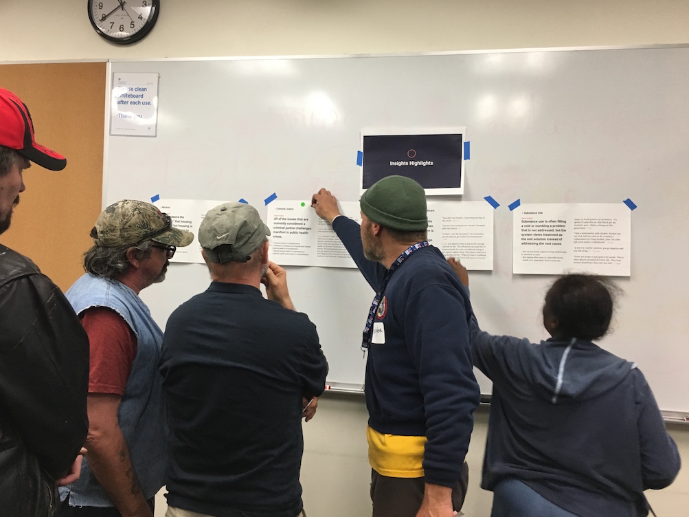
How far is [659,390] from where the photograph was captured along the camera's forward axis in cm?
157

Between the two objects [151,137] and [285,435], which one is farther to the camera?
[151,137]

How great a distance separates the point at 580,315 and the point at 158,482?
4.29ft

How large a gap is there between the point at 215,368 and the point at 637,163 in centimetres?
165

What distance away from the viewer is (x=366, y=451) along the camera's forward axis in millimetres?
1758

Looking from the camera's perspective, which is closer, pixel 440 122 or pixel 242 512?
pixel 242 512

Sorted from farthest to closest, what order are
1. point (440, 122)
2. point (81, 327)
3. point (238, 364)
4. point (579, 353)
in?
point (440, 122)
point (579, 353)
point (238, 364)
point (81, 327)

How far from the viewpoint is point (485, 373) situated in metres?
1.35

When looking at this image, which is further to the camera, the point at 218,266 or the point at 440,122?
the point at 440,122

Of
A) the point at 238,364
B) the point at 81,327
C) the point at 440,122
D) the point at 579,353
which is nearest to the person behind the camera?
the point at 81,327

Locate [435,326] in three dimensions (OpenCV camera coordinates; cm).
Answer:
(24, 18, 112)

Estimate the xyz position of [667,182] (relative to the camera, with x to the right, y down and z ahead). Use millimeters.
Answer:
(1209, -284, 1576)

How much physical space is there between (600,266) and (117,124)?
2.12 metres

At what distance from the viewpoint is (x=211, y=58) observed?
185 cm

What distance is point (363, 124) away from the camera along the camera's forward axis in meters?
1.75

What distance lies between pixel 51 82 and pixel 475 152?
1.95 metres

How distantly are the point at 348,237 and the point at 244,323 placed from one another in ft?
2.34

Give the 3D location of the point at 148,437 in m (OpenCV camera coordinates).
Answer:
(-0.55, 0.50, 1.19)

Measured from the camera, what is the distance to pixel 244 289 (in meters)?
1.08

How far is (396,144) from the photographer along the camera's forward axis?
1711mm

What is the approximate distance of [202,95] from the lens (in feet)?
6.09

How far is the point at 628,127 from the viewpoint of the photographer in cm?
160

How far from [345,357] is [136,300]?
881 millimetres
